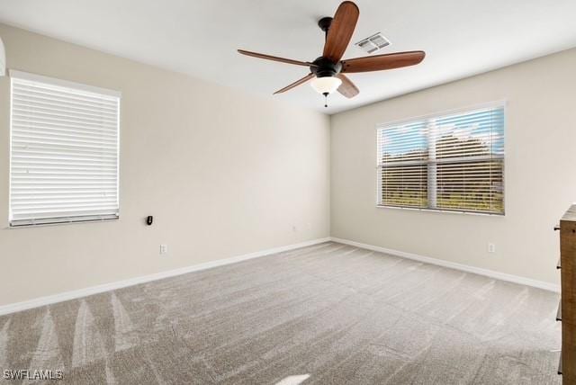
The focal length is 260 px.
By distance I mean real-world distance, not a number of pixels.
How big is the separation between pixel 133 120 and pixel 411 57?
3.02m

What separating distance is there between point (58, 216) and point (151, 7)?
7.42 feet

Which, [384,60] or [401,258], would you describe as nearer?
[384,60]

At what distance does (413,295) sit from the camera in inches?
111

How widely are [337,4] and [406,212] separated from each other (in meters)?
3.26

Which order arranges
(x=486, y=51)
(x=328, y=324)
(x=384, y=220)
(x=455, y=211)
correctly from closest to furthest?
(x=328, y=324)
(x=486, y=51)
(x=455, y=211)
(x=384, y=220)

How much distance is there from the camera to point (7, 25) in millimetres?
2420

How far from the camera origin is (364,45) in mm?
2654

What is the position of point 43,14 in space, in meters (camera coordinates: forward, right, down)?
(2.27, -2.14, -1.56)

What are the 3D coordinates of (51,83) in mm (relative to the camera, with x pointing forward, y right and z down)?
(2633, -2398, -1110)

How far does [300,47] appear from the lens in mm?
2732

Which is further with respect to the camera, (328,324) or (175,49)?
(175,49)

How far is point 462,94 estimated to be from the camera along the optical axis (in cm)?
358

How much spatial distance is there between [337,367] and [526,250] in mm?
2928

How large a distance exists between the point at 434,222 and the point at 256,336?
10.4 ft

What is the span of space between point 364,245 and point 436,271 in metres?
1.42

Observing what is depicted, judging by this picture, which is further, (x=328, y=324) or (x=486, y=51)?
(x=486, y=51)

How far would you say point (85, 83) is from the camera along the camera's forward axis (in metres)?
2.82

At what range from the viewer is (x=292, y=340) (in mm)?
2029

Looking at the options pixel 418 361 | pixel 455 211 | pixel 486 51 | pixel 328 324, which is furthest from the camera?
pixel 455 211

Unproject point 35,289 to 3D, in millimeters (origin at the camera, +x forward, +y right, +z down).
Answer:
(2568, -2500, 958)

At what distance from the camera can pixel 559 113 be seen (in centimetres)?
287

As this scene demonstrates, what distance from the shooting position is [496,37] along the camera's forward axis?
2.55 m
